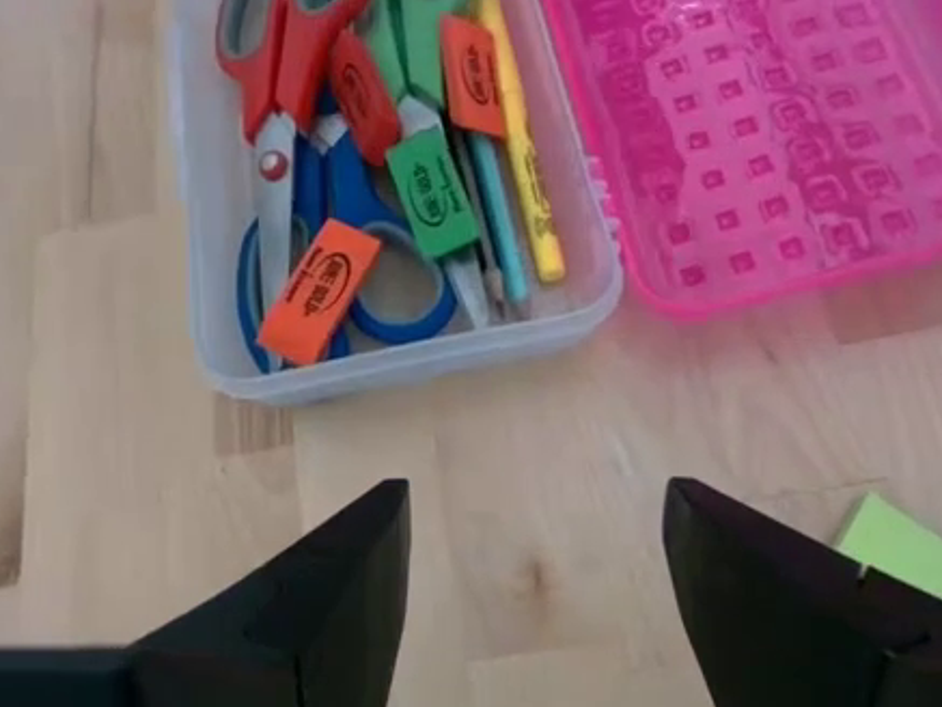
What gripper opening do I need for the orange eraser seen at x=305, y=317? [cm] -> It's about 2.1 centimetres across.
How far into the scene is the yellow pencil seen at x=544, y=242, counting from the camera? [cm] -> The yellow pencil seen at x=544, y=242 sits about 24.1 centimetres away.
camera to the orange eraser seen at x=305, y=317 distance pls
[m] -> It's about 0.221 metres away.
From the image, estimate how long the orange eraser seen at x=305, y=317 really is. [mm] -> That's around 49 millimetres.
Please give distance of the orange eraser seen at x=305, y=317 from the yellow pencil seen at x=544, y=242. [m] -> 0.085 metres or so.
